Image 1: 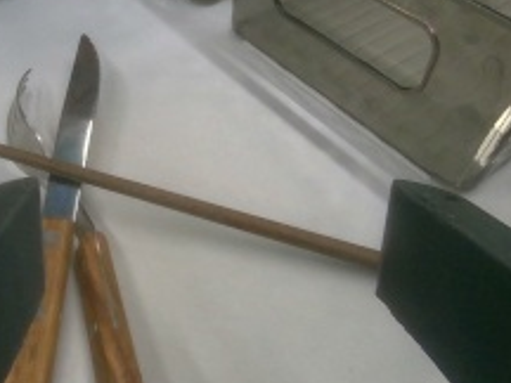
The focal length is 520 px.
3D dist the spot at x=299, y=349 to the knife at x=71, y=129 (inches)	4.9
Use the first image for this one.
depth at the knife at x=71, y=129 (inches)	8.3
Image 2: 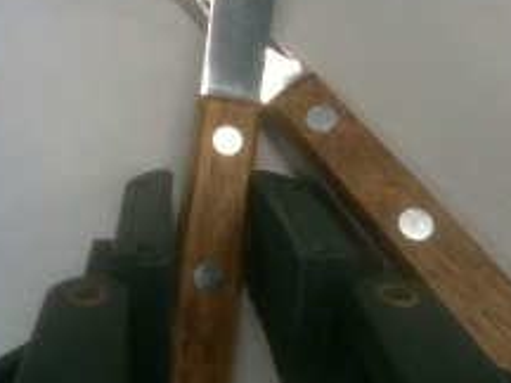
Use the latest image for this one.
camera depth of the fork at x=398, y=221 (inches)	3.9
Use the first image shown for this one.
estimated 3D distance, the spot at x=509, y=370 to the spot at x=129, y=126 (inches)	7.5
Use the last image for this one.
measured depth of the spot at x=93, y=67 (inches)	4.5
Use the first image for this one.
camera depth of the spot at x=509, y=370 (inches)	3.0
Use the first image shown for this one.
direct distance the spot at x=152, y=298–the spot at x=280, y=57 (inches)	5.6
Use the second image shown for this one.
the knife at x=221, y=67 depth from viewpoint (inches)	4.3
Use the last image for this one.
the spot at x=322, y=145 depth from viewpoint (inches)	4.1
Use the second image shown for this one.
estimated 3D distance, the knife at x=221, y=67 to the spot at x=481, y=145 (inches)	2.3
